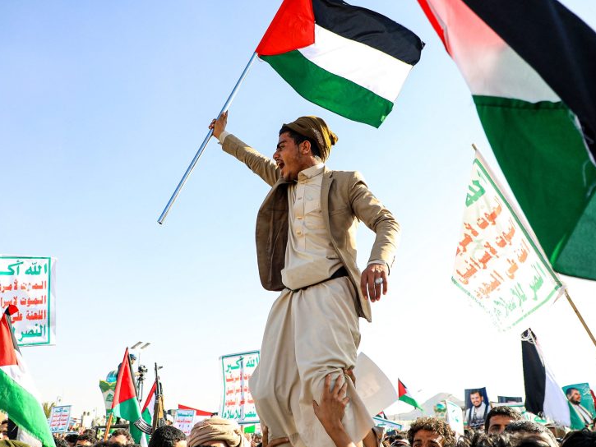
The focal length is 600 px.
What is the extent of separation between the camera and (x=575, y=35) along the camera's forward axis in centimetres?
197

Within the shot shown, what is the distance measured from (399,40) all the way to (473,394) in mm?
13155

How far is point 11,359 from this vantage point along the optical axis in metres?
6.38

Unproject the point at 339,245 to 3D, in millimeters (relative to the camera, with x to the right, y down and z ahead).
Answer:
(239, 124, 3426)

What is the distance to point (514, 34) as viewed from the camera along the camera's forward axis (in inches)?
81.7

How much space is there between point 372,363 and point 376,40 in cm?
300

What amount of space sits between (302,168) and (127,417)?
8794mm

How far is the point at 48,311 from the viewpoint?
384 inches

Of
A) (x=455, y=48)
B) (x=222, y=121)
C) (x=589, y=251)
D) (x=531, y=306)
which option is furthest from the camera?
(x=531, y=306)

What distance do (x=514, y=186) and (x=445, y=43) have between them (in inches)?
28.1

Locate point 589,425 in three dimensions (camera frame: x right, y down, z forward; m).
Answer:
(3.95, 2.73, 8.15)

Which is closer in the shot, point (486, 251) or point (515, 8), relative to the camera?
point (515, 8)

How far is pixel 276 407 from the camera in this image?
3.13 meters

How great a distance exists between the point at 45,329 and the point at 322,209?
7.56 metres

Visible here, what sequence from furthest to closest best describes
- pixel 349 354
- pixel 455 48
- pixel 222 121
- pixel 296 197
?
pixel 222 121, pixel 296 197, pixel 349 354, pixel 455 48

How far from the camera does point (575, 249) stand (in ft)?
6.14

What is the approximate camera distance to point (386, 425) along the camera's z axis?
60.6ft

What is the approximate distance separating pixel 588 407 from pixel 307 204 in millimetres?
11679

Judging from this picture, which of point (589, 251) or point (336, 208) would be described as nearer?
point (589, 251)

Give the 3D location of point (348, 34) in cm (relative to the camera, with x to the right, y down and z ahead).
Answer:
(46, -169, 537)

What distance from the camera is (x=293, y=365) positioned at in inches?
126

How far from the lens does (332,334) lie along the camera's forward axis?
3.05m

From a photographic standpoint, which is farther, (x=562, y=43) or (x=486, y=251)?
(x=486, y=251)
